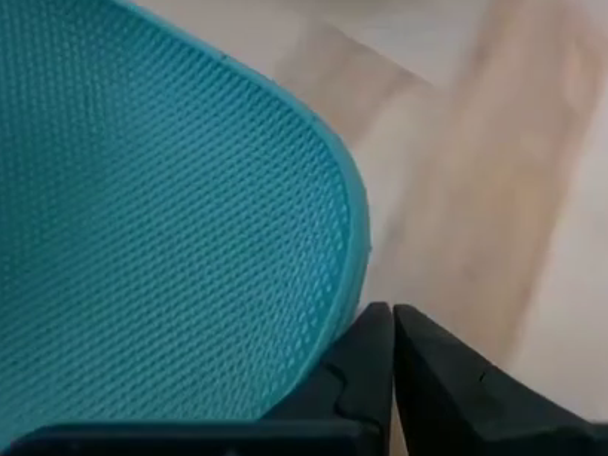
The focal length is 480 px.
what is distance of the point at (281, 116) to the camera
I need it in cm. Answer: Somewhere near 11.1 cm.
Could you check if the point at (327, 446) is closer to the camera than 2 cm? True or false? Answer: false
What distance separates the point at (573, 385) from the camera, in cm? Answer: Around 11.2 cm.
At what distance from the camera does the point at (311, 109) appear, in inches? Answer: 4.6 in.
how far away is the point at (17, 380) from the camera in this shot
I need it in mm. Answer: 96 mm.
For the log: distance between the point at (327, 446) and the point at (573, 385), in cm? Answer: Close to 10.4 cm.
